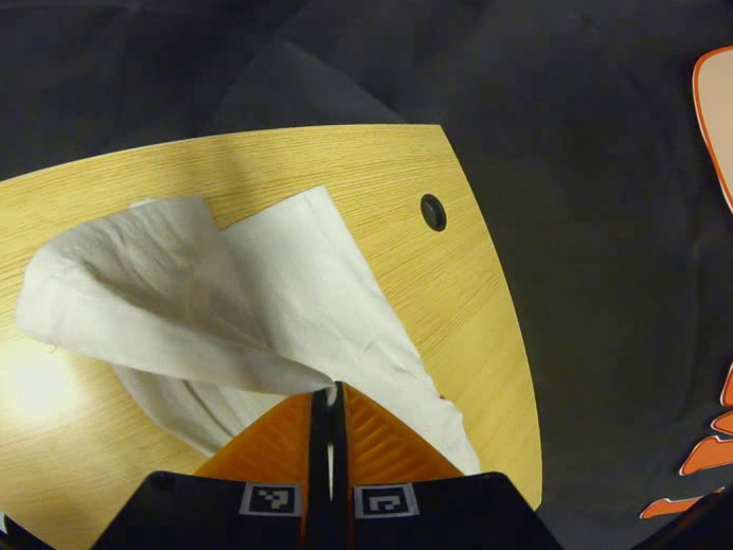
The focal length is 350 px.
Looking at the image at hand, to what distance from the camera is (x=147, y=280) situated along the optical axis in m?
0.199

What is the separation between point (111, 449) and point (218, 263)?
0.625 feet

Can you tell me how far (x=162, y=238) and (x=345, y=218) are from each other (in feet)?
0.631

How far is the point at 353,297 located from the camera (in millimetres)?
333

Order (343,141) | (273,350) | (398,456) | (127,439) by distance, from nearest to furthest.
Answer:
1. (398,456)
2. (127,439)
3. (273,350)
4. (343,141)

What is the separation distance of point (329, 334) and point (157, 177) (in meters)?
0.220

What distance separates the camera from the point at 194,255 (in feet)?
0.759

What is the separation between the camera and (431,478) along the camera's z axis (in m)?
0.076

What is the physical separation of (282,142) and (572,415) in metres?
0.630

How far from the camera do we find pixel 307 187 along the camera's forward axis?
329mm

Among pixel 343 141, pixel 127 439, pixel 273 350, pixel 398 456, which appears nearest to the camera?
pixel 398 456

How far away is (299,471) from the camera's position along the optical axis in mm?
78

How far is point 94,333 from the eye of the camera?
0.512 ft

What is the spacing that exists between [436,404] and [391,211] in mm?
272

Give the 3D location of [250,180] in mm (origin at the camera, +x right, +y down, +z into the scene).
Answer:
(-105, -98, 286)

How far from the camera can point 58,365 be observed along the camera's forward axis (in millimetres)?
153

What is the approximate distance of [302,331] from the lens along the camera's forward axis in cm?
29.0

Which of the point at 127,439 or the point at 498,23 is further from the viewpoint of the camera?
the point at 498,23

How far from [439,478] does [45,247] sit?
0.256 m

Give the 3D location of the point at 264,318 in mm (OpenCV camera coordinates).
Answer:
(-83, 42, 268)

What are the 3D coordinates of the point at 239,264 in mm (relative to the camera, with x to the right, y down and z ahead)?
(-103, -9, 262)

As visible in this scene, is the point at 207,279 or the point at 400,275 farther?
the point at 400,275

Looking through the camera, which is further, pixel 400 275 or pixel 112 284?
pixel 400 275
